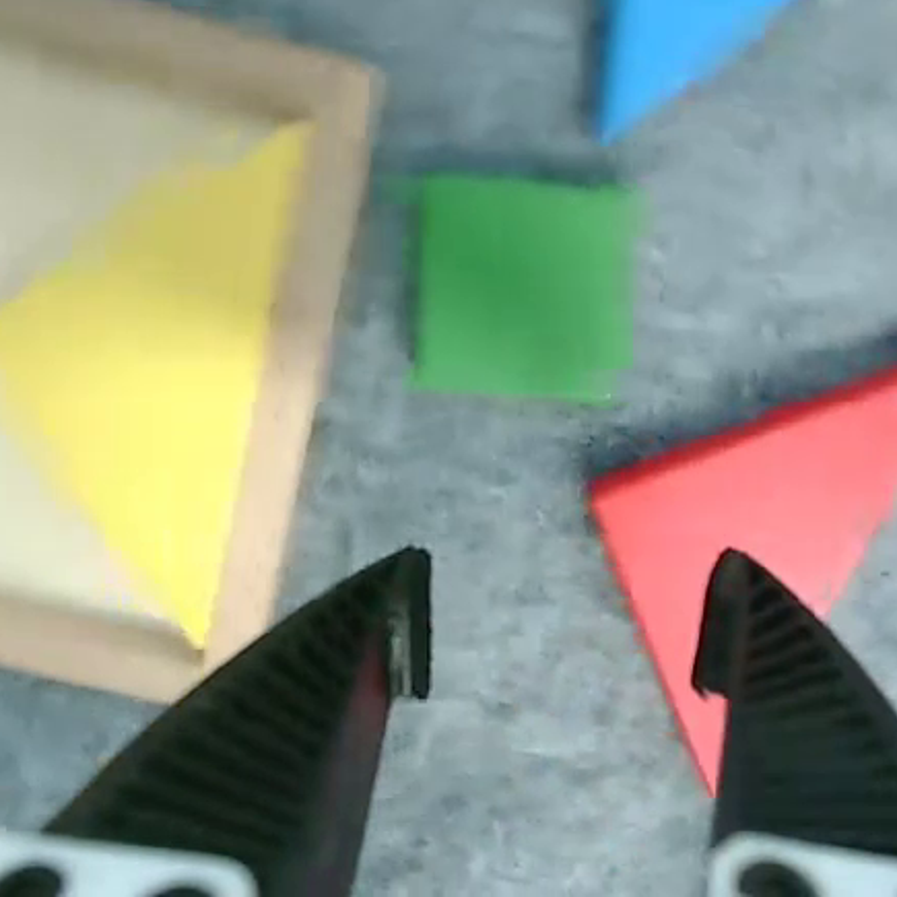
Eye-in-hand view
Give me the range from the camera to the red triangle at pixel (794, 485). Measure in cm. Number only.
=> 16.3
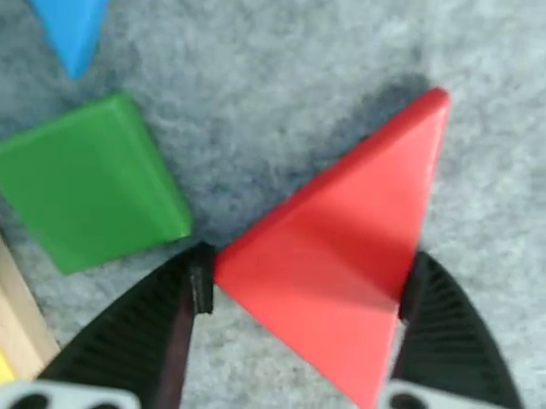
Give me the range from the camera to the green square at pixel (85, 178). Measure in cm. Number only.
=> 9.7
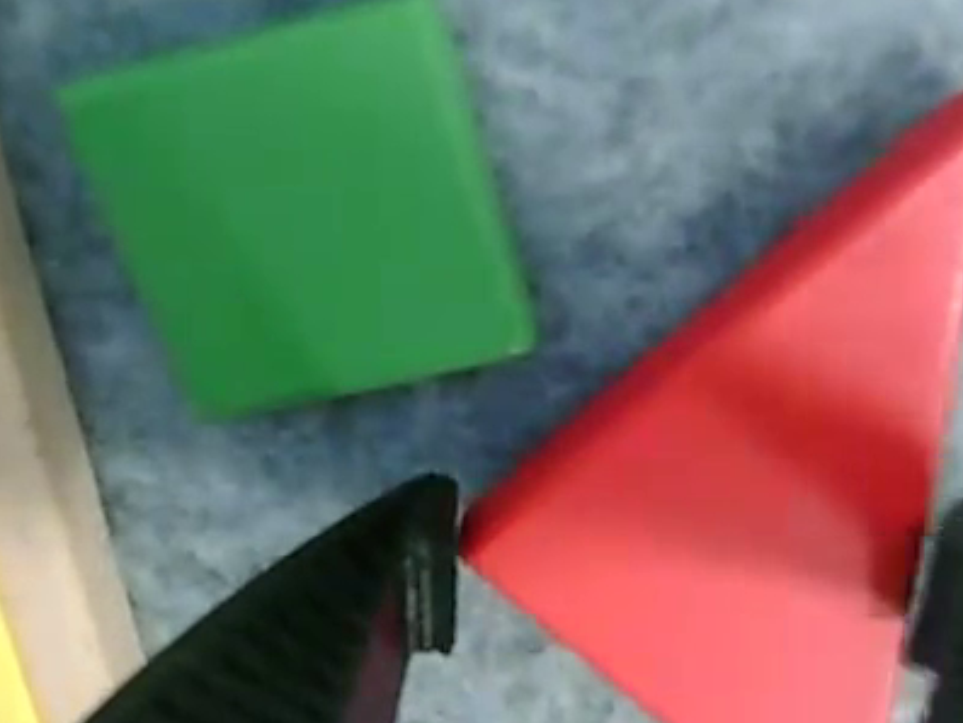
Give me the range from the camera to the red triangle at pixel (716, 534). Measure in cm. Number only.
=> 11.4
